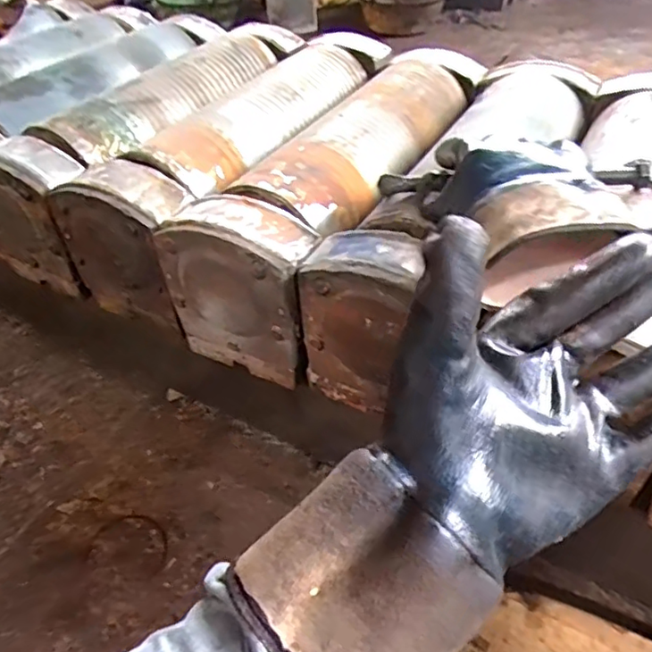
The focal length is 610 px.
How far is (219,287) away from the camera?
1.952ft

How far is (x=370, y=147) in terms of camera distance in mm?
721

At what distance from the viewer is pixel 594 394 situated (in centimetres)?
31.7

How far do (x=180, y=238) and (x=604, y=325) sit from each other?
0.403 metres

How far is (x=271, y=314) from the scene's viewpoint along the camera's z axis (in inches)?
23.19

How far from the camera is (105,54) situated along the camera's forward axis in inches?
42.83

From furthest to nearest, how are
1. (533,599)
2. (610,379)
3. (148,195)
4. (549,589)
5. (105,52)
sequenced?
(105,52) → (549,589) → (533,599) → (148,195) → (610,379)

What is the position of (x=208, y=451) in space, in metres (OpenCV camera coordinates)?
(-0.186, 0.198, 0.960)

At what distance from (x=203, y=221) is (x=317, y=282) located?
5.04 inches

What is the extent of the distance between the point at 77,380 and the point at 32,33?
0.738 meters

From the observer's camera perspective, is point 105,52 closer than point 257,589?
No

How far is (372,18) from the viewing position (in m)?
2.575

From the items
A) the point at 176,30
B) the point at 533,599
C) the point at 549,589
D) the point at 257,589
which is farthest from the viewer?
the point at 176,30

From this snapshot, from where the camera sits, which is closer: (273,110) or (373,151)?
(373,151)

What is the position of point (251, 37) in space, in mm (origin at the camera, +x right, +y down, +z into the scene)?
(-128, -497, 1046)

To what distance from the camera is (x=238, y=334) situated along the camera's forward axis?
63.2cm

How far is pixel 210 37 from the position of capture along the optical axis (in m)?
1.155

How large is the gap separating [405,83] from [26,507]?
2.653 feet

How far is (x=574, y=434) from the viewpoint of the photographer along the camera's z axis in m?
0.297

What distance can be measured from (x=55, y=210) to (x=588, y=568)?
0.782 metres

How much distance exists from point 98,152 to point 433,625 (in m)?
0.696

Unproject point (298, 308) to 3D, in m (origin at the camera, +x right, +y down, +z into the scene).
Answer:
(-0.026, -0.017, 0.581)

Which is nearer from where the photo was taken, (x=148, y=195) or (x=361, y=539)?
(x=361, y=539)
